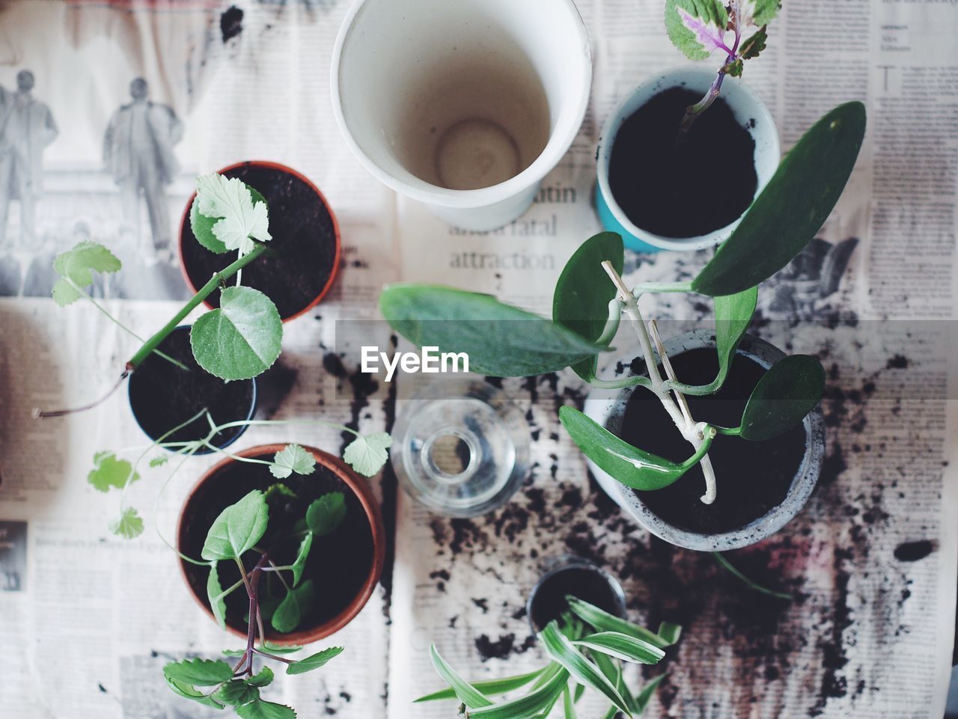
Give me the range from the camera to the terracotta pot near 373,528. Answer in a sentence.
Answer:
In this image, the depth of the terracotta pot near 373,528 is roughly 53.6 cm.
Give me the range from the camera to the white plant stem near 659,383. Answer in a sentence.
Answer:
In this image, the depth of the white plant stem near 659,383 is roughly 44.0 cm.
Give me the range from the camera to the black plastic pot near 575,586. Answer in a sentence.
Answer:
In this image, the depth of the black plastic pot near 575,586 is roughly 58.0 cm.
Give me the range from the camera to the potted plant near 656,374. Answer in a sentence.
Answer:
In this image, the depth of the potted plant near 656,374 is roughly 44.4 cm.
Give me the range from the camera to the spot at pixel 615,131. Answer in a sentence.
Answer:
In this image, the depth of the spot at pixel 615,131 is roughly 53.6 cm.
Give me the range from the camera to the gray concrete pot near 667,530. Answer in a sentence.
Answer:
In this image, the depth of the gray concrete pot near 667,530 is roughly 48.2 cm.
